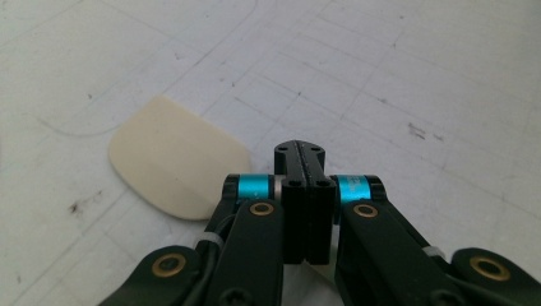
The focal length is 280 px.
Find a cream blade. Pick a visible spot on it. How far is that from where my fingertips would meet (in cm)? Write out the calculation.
Where the fingertips would meet: pixel (294, 171), depth: about 11.4 cm
Cream blade: pixel (172, 156), depth: about 11.9 cm
Ahead = object depth - fingertip depth = 11.9 - 11.4 = 0.5 cm
Right of the fingertips: about -5.2 cm
Down from the fingertips: about -0.6 cm
Distance = sqrt(ahead^2 + right^2 + down^2) = sqrt(0.5^2 + (-5.2)^2 + (-0.6)^2) = 5.3 cm
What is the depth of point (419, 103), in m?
0.132
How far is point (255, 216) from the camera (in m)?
0.065
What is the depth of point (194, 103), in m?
0.134
